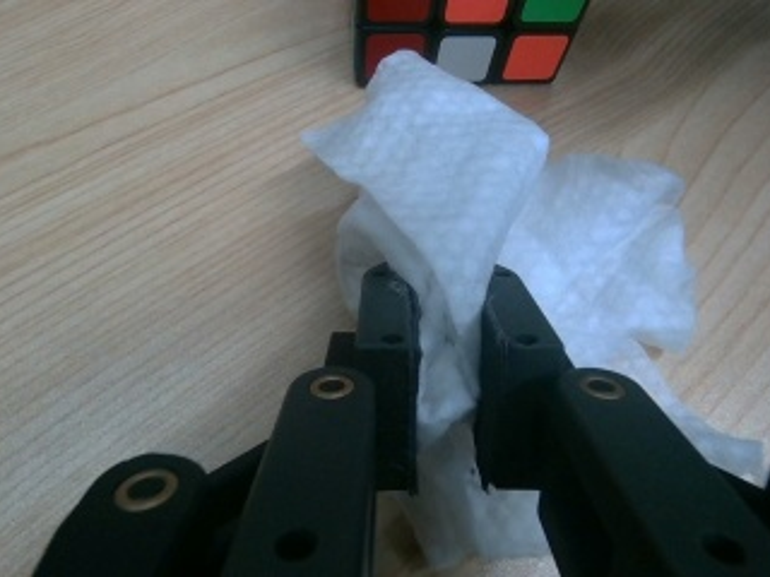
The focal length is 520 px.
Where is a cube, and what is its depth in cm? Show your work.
Location: (494, 42)
Endpoints: (354, 43), (569, 43)
Span in pixels = 569 - 354 = 215 px
Real span ≈ 5.5 cm
Distance from the camera = focal length × real span / span in pixels = 520 × 5.5 / 215 = 13.3 cm
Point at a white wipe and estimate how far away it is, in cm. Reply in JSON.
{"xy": [463, 207], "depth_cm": 7.8}
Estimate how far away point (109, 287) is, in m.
0.11
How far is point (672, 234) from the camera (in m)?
0.10
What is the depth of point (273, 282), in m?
0.12
